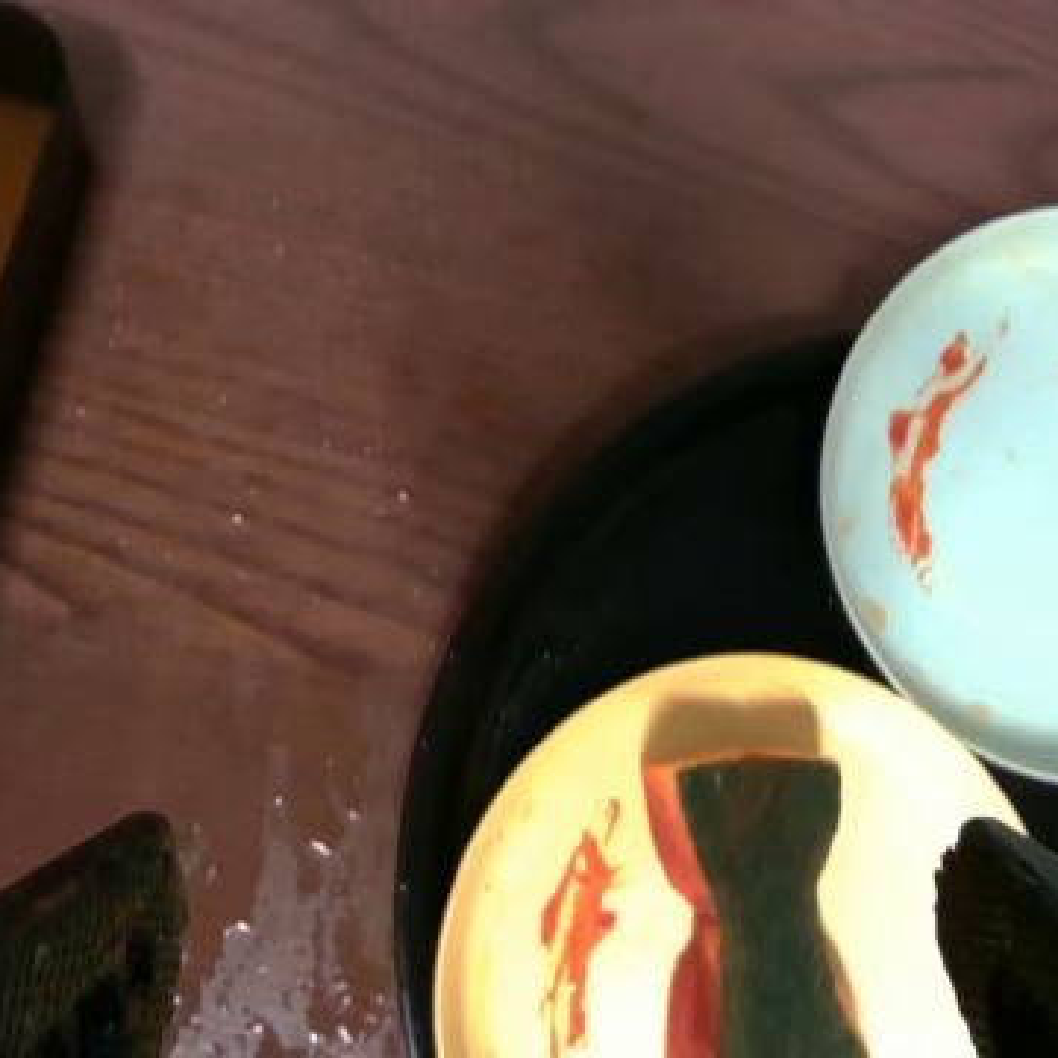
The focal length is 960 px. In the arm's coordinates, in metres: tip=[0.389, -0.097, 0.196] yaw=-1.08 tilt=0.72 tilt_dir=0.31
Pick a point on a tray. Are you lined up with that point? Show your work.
Tray: pixel (662, 568)
Going straight down, the gripper lands at: (455, 804)
Gap right in the picture ≈ 0.065 m
Gap up in the picture ≈ 0.075 m
Picture right, in the arm's axes = (cos(yaw), sin(yaw)) = (cos(-1.08), sin(-1.08)) = (0.471, -0.882)
Picture up, in the arm's axes = (-sin(yaw), cos(yaw)) = (0.882, 0.471)
Move = gap right × picture right + gap up × picture up = 0.065 × (0.471, -0.882) + 0.075 × (0.882, 0.471) = (0.097, -0.022) m
Target = tip + move = (0.389, -0.097) + (0.097, -0.022) = (0.486, -0.119) m
Distance to move = √(0.097² + (-0.022)²) = 0.099 m
Lined up (within 0.02 m)? 0.099 ≥ 0.02, so no
